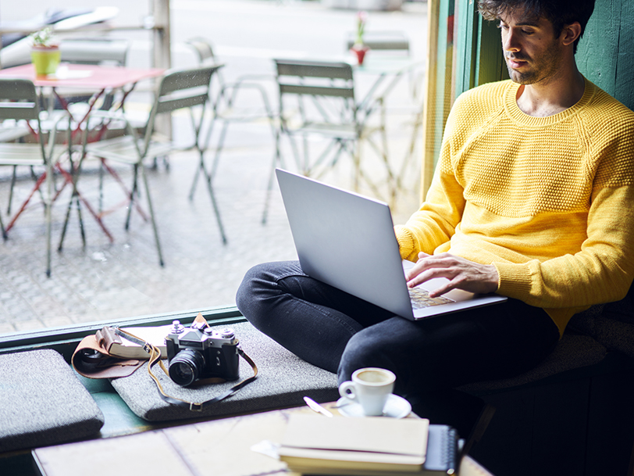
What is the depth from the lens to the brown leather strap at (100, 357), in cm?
190.5
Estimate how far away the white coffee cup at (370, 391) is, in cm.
122.4
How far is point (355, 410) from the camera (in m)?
1.260
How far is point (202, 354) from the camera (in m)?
1.734
